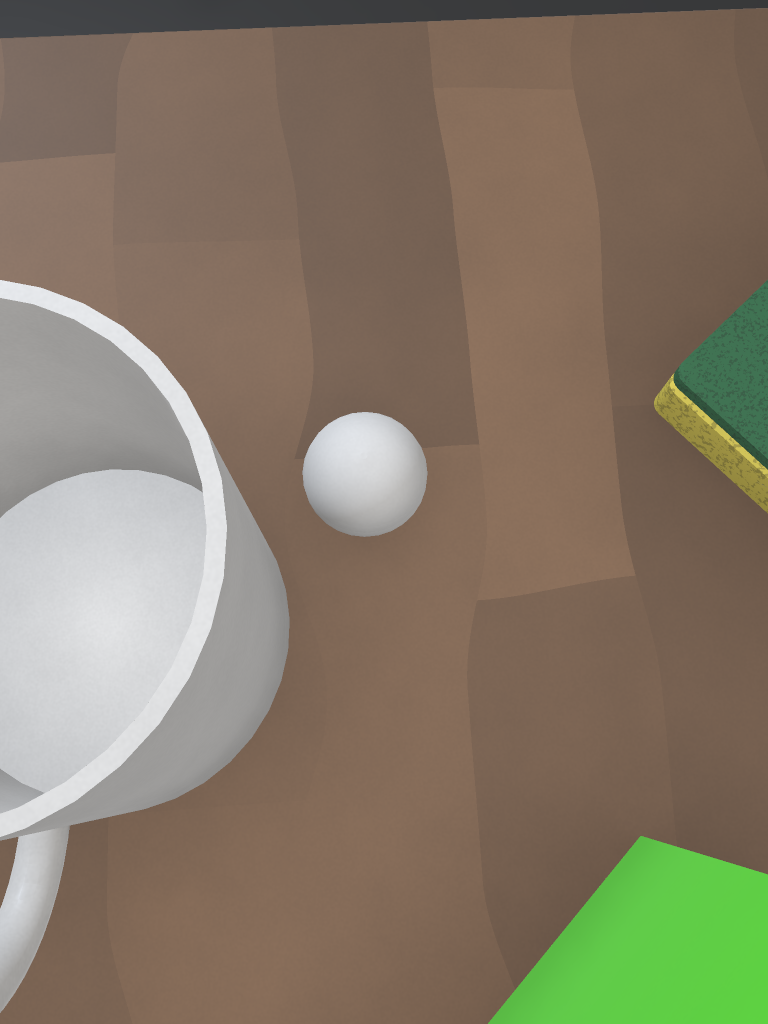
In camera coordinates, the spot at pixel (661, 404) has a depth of 24 centimetres.
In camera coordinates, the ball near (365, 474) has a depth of 22 centimetres.
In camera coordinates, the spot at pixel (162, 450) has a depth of 22 centimetres.
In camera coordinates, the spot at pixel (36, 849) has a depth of 20 centimetres.
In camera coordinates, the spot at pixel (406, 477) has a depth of 22 centimetres.
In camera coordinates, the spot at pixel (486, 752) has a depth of 23 centimetres.
